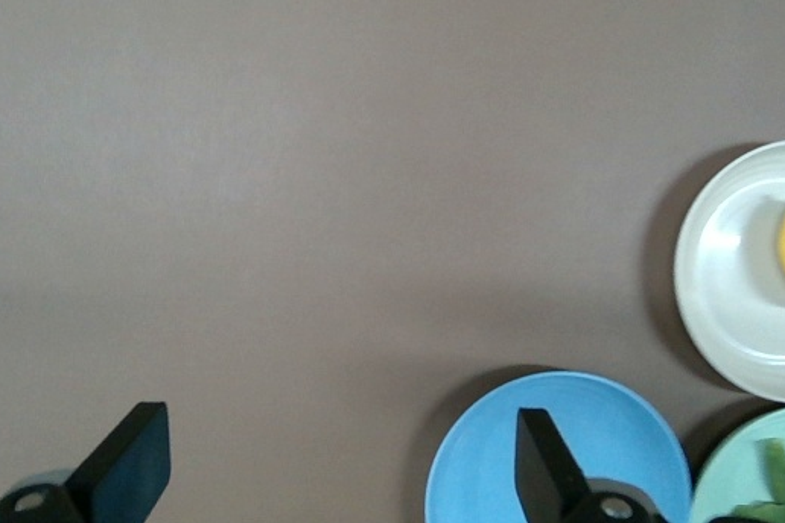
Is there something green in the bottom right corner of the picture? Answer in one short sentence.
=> Yes, there is something green there.
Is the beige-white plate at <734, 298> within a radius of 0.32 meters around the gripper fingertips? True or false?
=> False.
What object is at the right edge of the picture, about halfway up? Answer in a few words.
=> A white plate
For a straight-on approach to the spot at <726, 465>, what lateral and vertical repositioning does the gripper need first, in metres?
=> Go 0.271 meters to the right and 0.153 meters down.
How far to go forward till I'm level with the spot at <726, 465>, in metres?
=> Roughly 0.266 meters.
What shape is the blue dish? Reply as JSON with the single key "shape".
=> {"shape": "round"}
